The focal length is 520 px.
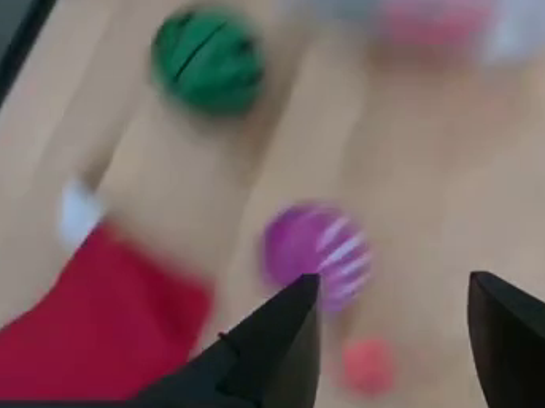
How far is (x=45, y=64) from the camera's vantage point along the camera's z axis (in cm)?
36.4

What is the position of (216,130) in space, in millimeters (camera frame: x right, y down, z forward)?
(-32, -44, 316)

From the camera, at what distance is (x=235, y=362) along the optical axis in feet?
0.222

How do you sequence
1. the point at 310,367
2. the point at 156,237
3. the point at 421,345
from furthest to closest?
the point at 156,237 > the point at 421,345 > the point at 310,367

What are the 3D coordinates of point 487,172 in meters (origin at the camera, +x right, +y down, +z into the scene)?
(0.116, -0.017, 0.267)

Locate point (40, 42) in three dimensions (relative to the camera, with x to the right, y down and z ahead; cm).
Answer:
(-15.4, -10.9, 37.0)

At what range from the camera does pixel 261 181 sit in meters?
0.299

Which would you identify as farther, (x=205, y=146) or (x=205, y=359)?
(x=205, y=146)

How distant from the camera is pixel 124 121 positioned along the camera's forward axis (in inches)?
13.15

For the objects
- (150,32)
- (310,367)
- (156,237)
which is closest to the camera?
(310,367)

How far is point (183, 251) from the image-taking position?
0.299 metres

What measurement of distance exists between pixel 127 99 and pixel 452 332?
0.239 meters

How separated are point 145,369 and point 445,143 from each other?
0.631ft

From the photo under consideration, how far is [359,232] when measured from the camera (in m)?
0.276

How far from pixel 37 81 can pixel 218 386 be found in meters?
0.349

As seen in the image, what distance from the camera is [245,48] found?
0.885 feet

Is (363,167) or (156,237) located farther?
(156,237)

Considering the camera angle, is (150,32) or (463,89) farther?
(150,32)

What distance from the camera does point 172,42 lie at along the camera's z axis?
0.269 m

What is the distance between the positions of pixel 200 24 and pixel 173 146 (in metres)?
0.081

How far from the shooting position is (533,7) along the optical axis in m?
0.205

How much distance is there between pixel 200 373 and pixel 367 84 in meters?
0.259

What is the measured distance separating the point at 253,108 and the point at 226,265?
0.095 metres
